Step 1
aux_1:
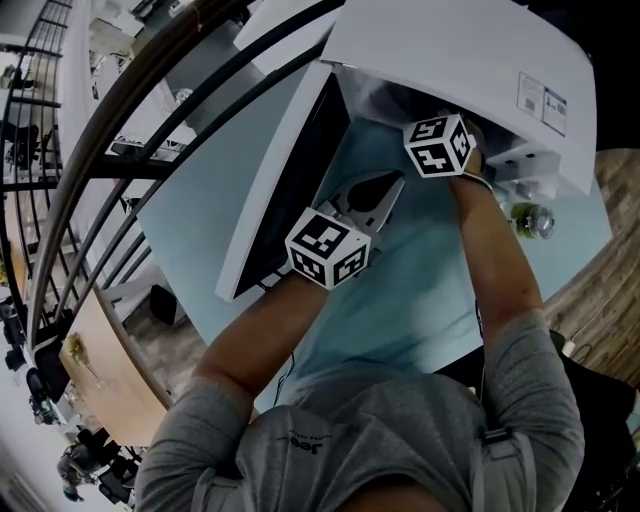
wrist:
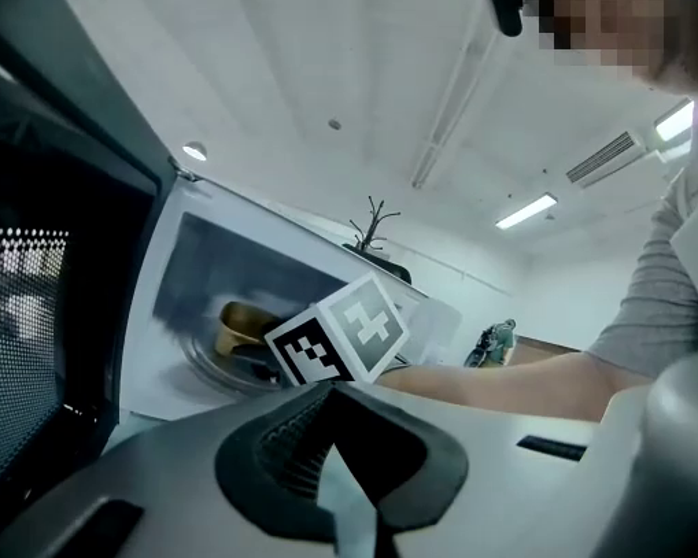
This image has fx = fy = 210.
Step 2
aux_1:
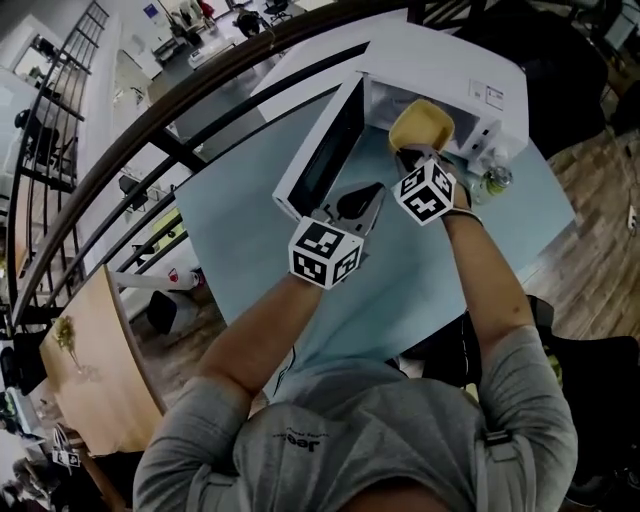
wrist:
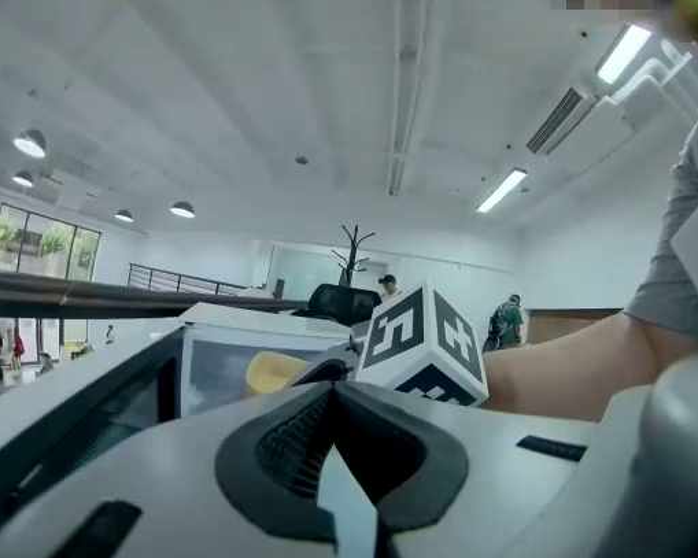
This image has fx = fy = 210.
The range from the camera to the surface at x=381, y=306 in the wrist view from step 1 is sixteen centimetres.
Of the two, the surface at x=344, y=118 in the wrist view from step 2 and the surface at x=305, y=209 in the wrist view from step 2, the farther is the surface at x=305, y=209 in the wrist view from step 2.
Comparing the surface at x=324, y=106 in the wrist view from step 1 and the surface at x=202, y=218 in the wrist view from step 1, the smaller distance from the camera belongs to the surface at x=202, y=218 in the wrist view from step 1.
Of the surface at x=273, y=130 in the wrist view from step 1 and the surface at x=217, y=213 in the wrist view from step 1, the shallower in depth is the surface at x=217, y=213 in the wrist view from step 1.
